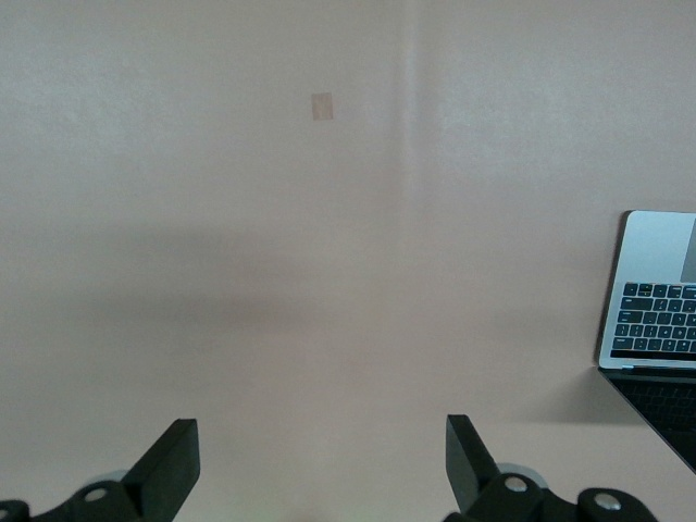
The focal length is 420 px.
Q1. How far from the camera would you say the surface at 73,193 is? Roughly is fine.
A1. 50 centimeters

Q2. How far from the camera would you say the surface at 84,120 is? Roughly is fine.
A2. 48 centimeters

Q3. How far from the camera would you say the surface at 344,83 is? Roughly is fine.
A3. 48 centimeters

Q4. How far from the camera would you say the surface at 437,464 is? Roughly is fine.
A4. 60 centimeters

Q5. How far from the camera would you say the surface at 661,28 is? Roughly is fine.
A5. 46 centimeters

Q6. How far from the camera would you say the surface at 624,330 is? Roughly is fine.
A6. 54 centimeters

